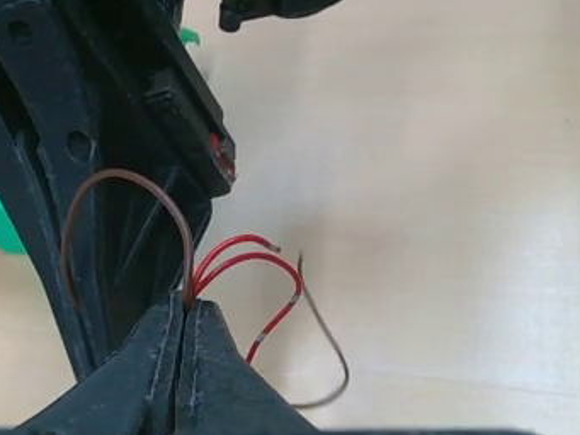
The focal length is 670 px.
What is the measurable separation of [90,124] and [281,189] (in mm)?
263

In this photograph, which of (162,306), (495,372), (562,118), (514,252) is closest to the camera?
(162,306)

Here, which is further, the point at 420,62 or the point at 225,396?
the point at 420,62

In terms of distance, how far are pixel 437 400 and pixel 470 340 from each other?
0.039m

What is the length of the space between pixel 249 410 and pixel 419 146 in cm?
37.6

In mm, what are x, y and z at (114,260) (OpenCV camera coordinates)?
(-52, 13, 194)

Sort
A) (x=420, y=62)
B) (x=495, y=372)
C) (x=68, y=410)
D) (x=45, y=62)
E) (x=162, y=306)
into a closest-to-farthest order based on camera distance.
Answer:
(x=68, y=410)
(x=162, y=306)
(x=45, y=62)
(x=495, y=372)
(x=420, y=62)

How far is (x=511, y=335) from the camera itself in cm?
37.3

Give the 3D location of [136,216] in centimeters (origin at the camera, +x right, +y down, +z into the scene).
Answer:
(-4.8, 0.0, 20.4)

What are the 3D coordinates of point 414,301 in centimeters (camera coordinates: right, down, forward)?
(7.0, 4.8, 38.7)

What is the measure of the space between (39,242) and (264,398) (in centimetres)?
12.1

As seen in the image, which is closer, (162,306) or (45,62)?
(162,306)

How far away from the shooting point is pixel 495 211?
1.356ft

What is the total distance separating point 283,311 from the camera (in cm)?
38.9

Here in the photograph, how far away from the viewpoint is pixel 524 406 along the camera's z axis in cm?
35.3

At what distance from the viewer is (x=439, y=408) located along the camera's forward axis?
0.355m

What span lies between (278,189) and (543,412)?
19.9cm

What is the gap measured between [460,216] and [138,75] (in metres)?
0.263

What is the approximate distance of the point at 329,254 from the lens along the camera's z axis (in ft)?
1.337

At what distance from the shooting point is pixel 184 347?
0.108 meters

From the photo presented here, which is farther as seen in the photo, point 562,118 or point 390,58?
point 390,58

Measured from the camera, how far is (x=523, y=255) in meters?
0.397

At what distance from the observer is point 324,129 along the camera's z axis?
45.6cm
